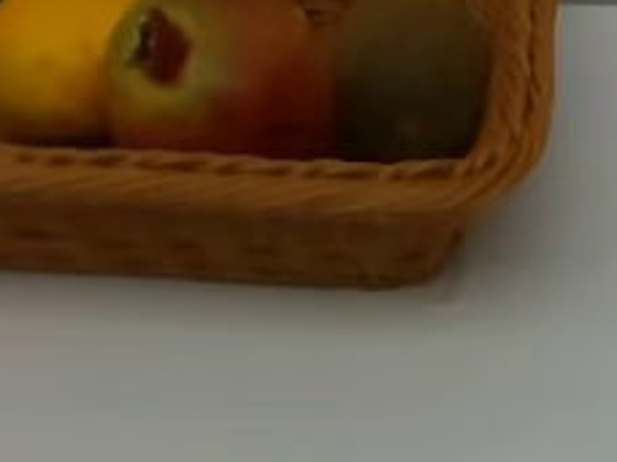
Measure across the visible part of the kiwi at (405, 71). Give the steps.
Physical span: about 5.2 cm
Edges: (336, 71), (488, 71)
Apparent span = 488 - 336 = 152 px
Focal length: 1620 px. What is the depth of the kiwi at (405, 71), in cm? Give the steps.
Distance from the camera = focal length * physical span / apparent span = 1620 * 5.2 / 152 = 55.4 cm
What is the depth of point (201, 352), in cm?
53.5
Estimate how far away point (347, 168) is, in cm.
50.1
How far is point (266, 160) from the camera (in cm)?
50.0
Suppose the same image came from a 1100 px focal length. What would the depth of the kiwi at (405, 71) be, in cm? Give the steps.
Distance from the camera = focal length * physical span / apparent span = 1100 * 5.2 / 152 = 37.6 cm
